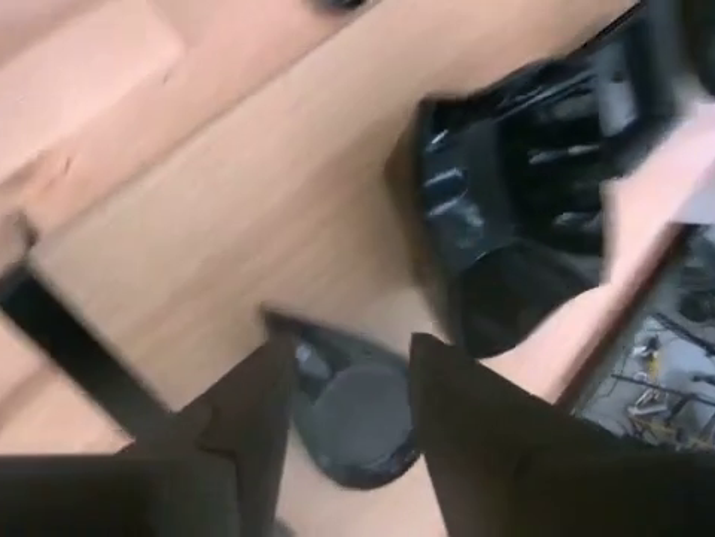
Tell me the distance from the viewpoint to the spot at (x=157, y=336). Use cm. 13.7 cm
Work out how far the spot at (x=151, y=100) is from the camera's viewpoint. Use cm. 26.2 cm
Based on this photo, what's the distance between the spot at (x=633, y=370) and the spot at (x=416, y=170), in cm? 273.9 cm
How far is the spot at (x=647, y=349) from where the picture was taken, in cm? 251.6 cm
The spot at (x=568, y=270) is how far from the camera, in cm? 19.5 cm
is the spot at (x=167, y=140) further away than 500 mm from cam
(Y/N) N
